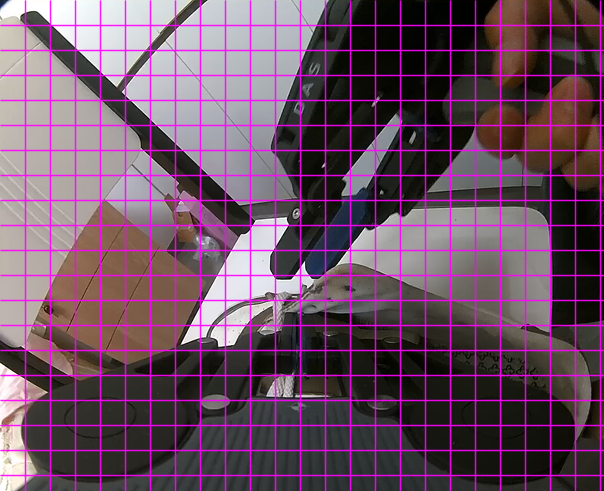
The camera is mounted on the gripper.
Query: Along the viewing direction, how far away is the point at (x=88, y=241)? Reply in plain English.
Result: Estimated at 25.6 inches.
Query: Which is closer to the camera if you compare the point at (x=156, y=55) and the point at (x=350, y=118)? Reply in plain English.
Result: The point at (x=350, y=118) is nearer the lens.
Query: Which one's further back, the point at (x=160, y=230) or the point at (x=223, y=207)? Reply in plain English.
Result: The point at (x=160, y=230), it's more distant.
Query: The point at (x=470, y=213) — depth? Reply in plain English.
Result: About 8.8 inches from the camera.
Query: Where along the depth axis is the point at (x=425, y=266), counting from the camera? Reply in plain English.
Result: 8.8 inches from the camera.
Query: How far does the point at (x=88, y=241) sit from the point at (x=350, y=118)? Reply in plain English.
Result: Just about 32.7 inches.
